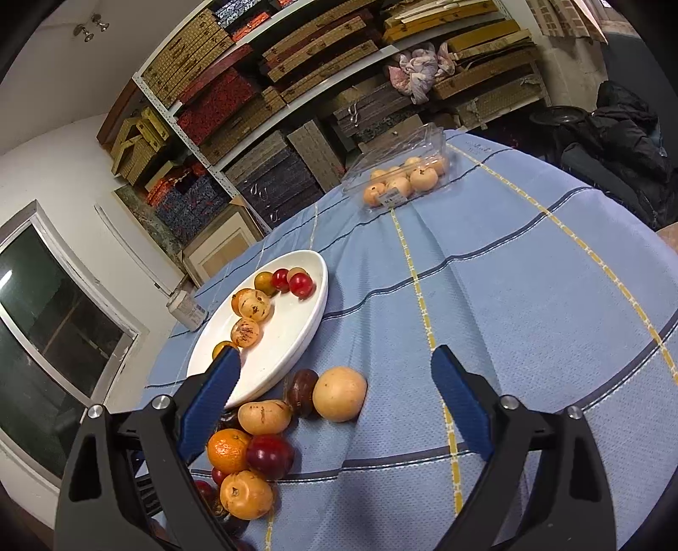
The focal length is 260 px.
Give me the range from the camera to the surface at column 483, row 120. (in centimetres)
Answer:
93.0
distance camera the surface at column 128, row 273
(in centimetres)
Answer:
121.5
Relative to the camera, is the surface at column 268, row 80 farther off than the surface at column 458, row 436? Yes or no?
Answer:
yes
Can you measure the surface at column 458, row 436 to the surface at column 258, row 89, in centimetres?
Answer:
138.1
Compute the depth of the surface at column 558, row 298 in camera coordinates. (in centimetres)
Answer:
13.7
